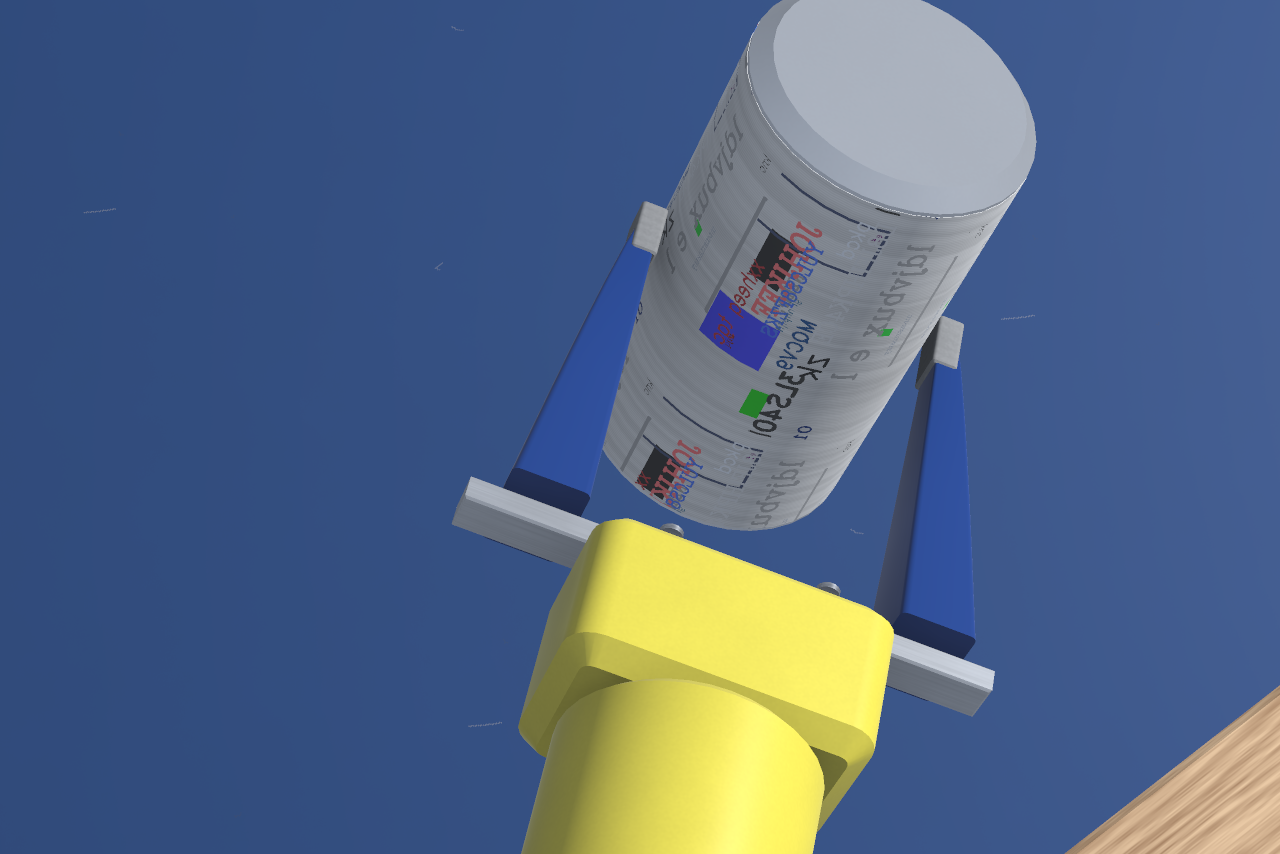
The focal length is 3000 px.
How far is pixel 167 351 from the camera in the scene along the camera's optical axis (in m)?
1.61

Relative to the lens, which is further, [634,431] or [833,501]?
[833,501]

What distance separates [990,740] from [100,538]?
47.8 cm

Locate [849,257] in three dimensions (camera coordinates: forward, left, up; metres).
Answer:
(0.632, -0.044, 0.036)

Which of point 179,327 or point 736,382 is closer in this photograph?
point 736,382

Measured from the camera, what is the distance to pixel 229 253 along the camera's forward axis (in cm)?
161.5

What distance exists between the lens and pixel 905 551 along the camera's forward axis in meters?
0.63

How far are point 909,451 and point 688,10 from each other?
0.99 m

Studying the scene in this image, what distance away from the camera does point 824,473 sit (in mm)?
698

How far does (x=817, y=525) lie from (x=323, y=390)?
0.892ft

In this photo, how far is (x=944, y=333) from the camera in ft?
2.22

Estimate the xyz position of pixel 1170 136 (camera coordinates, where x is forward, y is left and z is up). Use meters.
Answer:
(1.595, -0.282, 0.154)

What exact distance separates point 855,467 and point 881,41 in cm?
93.2

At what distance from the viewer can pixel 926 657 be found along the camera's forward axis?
2.026 feet

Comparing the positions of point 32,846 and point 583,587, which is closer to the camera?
point 583,587

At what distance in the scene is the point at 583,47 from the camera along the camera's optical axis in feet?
5.33

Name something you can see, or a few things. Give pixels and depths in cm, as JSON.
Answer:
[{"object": "can", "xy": [812, 253], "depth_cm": 63.4}]

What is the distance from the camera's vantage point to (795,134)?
621mm
